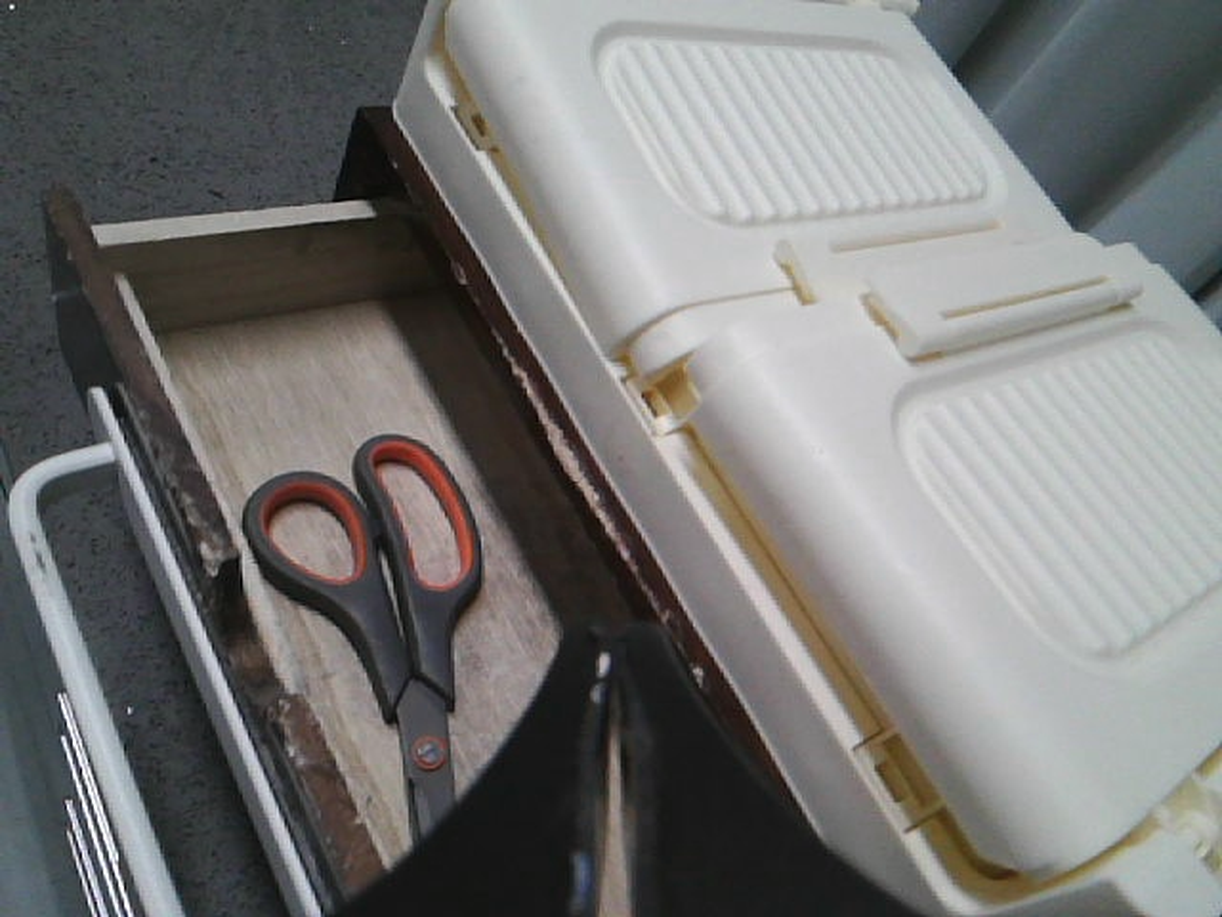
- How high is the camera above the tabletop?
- The camera is at 41.4 cm.
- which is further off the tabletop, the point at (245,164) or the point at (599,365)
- The point at (599,365) is higher.
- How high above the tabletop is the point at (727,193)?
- It's 26.3 cm up.
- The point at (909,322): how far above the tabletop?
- It's 28.2 cm up.
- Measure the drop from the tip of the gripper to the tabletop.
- I'd estimate 31.3 cm.
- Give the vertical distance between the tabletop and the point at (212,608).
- Its height is 16.9 cm.
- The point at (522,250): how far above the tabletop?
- It's 22.6 cm up.
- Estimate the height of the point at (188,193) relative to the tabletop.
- It's 0.0 cm up.
